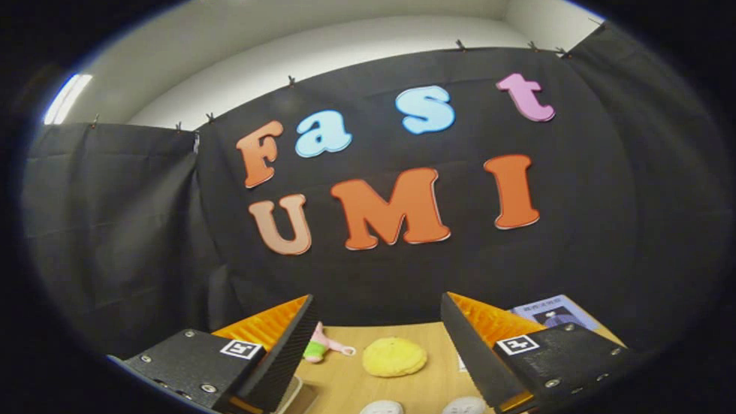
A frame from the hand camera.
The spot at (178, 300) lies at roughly 82.5cm from the camera.
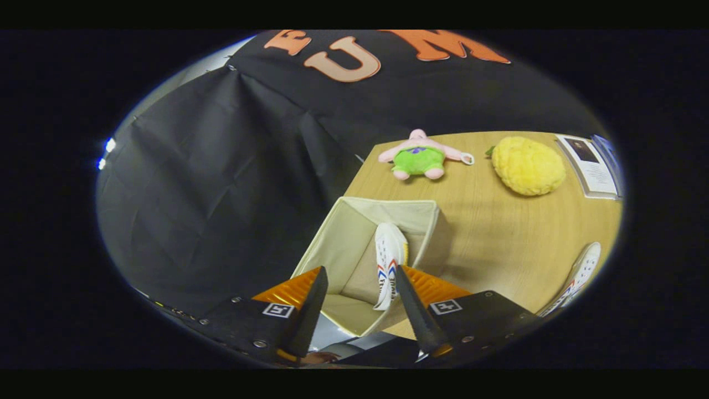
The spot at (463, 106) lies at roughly 52.0cm from the camera.
